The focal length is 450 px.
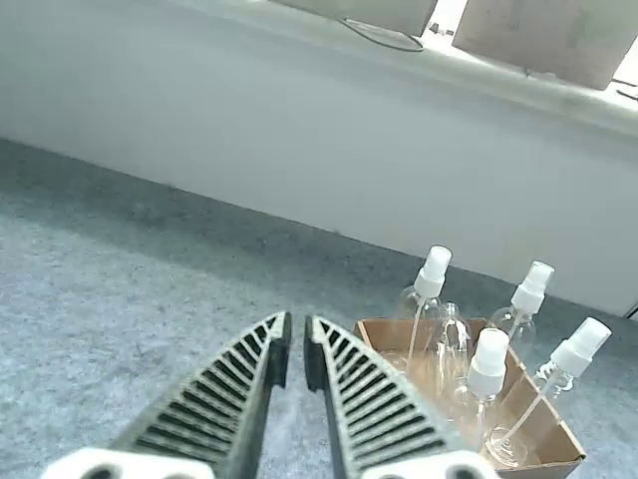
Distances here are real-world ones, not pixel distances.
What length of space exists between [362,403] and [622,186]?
0.58 metres

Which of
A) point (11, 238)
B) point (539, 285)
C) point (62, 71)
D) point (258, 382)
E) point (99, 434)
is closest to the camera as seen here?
point (258, 382)

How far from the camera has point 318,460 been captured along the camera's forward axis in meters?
0.34

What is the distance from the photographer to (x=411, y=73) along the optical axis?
0.52m

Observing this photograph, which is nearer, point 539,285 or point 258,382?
point 258,382

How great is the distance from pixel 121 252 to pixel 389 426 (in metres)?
0.47

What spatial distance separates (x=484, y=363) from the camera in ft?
0.94

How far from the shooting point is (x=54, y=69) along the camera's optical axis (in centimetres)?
58.9

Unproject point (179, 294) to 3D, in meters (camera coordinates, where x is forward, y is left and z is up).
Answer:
(0.460, 0.154, -0.056)

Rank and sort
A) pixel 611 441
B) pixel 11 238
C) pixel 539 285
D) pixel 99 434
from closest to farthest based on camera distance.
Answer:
pixel 99 434, pixel 539 285, pixel 611 441, pixel 11 238

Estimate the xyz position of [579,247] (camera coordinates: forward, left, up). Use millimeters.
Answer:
(597, -329, -10)

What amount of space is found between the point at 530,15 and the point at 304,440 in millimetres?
467

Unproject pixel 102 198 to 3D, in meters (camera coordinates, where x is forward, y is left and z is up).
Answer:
(0.572, 0.290, 0.053)

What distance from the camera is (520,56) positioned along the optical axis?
483 mm

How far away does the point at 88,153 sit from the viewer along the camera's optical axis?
0.65m

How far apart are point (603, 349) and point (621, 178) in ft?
0.68

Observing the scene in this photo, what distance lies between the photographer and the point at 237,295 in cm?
47.7

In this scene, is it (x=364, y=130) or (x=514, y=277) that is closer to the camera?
(x=364, y=130)

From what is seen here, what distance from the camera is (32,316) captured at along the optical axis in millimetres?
398

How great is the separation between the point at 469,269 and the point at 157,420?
1.980 ft

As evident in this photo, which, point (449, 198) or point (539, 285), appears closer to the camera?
point (539, 285)

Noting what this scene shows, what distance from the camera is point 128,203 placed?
57.6 cm

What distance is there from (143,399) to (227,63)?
1.289 feet
